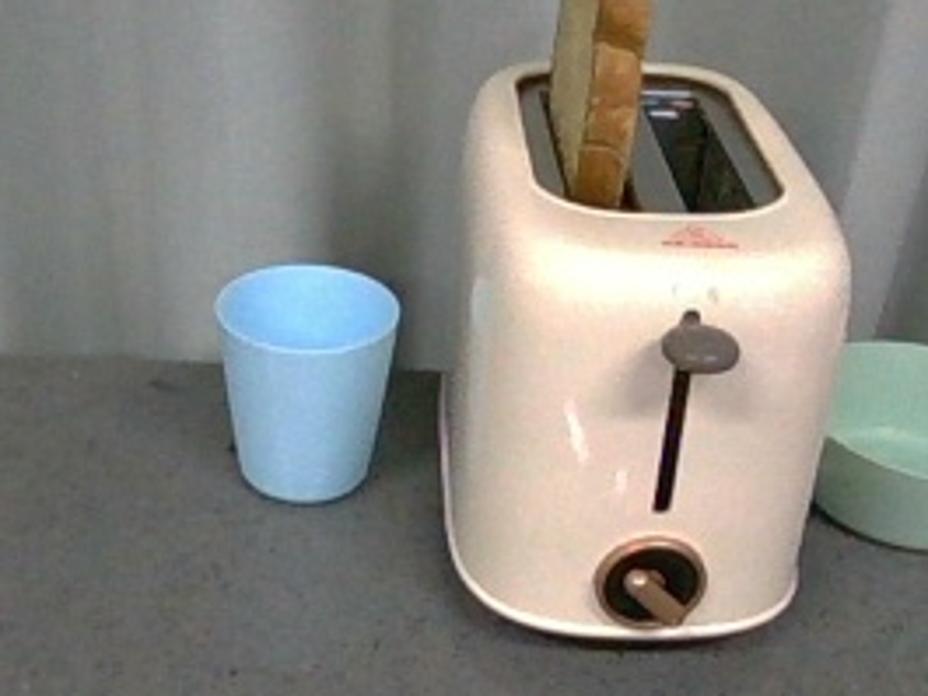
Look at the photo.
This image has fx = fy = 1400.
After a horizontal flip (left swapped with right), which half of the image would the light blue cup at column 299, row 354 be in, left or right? Right
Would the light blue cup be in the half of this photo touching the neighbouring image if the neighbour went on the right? No
